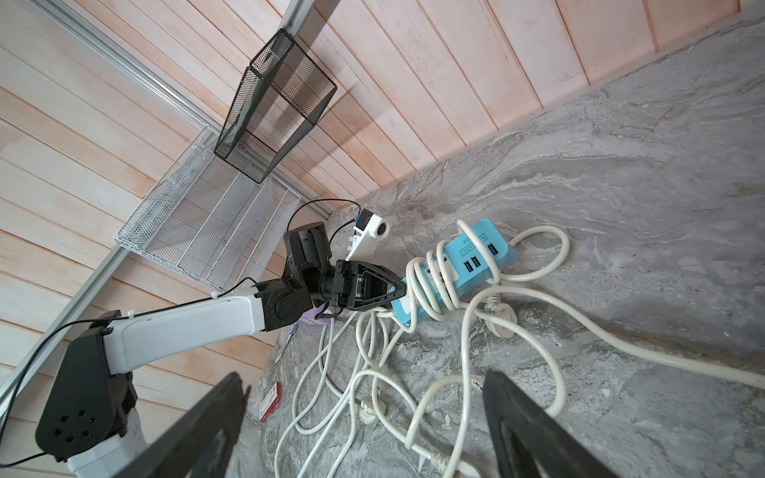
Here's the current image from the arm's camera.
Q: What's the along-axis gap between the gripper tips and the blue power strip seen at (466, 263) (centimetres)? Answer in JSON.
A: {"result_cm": 20.7}
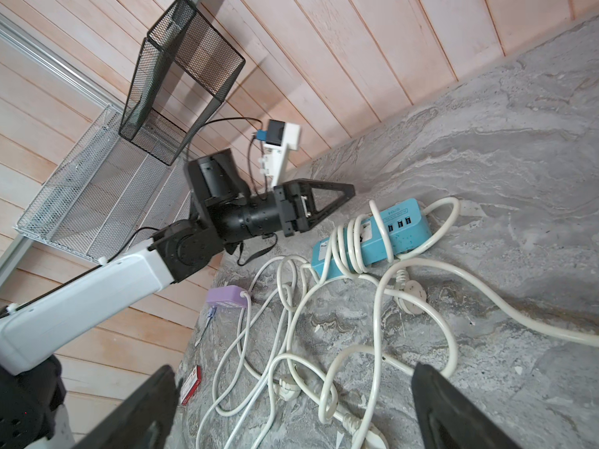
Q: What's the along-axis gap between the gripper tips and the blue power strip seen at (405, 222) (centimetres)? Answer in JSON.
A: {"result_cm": 23.4}
